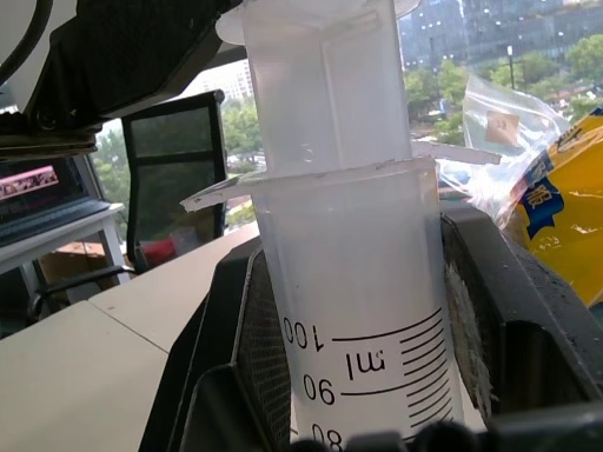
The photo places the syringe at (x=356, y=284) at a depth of 7.8 centimeters.
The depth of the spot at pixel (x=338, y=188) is 7.5 centimeters.
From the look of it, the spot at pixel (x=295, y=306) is 8.3 centimeters from the camera.
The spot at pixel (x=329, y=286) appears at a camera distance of 7.9 centimeters.
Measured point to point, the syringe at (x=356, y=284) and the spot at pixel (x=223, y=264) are 2.5 centimeters apart.
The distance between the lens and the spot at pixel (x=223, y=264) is 8.6 centimeters.
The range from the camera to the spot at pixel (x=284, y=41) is 7.4 centimeters.
